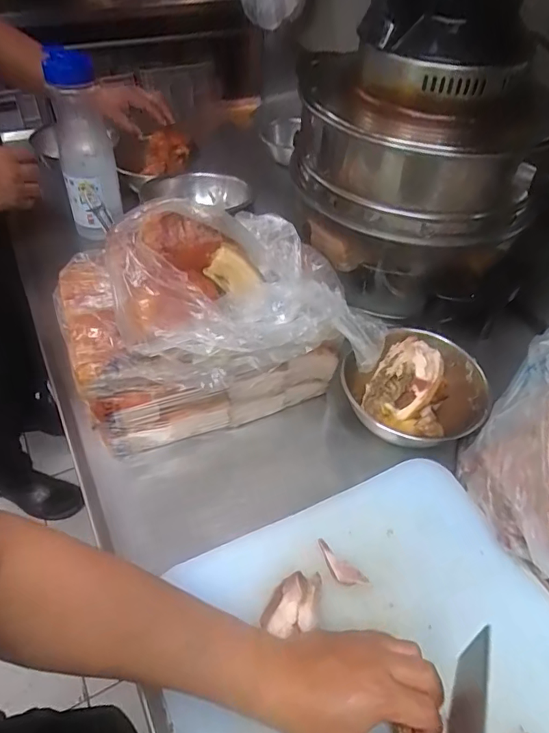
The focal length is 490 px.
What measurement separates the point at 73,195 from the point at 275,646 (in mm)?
726

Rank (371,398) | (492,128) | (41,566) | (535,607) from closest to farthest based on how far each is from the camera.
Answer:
(41,566), (535,607), (492,128), (371,398)

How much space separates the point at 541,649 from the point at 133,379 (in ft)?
1.463

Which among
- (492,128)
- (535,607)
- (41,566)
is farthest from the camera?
(492,128)

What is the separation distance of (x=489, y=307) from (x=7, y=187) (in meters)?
0.728

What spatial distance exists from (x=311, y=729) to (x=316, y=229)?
0.529 meters

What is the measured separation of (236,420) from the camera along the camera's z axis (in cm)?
60.1

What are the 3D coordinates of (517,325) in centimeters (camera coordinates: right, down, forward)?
(35.7, -6.1, 72.4)

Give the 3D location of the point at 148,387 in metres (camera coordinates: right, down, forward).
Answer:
(-0.129, 0.021, 0.506)

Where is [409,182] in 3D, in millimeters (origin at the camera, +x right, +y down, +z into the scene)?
(156, -213, 572)

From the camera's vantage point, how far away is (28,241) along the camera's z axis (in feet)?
2.800

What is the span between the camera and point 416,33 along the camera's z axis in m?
0.517

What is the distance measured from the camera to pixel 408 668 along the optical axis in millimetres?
365

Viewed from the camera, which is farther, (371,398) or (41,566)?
(371,398)

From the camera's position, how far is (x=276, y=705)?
35.0 cm

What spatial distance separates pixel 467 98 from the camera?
20.10 inches

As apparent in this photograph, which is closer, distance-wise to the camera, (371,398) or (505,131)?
(505,131)

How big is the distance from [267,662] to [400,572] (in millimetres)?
171

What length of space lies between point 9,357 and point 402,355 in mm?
931

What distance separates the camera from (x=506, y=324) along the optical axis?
72.4 cm

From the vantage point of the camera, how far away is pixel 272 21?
1.055 metres

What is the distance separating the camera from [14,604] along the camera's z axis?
12.44 inches

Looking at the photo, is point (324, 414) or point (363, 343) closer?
point (363, 343)
